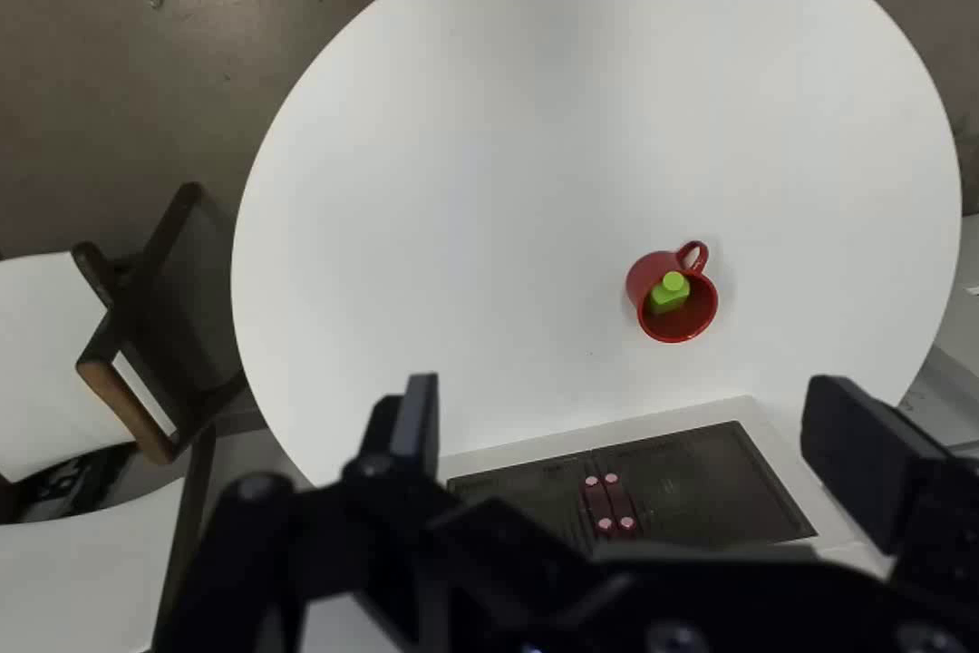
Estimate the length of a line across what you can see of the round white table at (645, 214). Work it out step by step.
Physical size ≈ 86.2 cm
Opposite edges: (233, 252), (958, 186)
Apparent size = √((958 − 233)² + (252 − 186)²) = 728 px
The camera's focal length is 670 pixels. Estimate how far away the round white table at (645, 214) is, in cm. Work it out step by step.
Depth = focal length × physical size / apparent size = 670 × 86.2 / 728 = 79.3 cm
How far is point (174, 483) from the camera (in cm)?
138.3
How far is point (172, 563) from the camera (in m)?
1.21
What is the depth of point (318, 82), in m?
0.71
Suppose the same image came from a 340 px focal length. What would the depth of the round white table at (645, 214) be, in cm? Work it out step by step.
Depth = focal length × physical size / apparent size = 340 × 86.2 / 728 = 40.3 cm
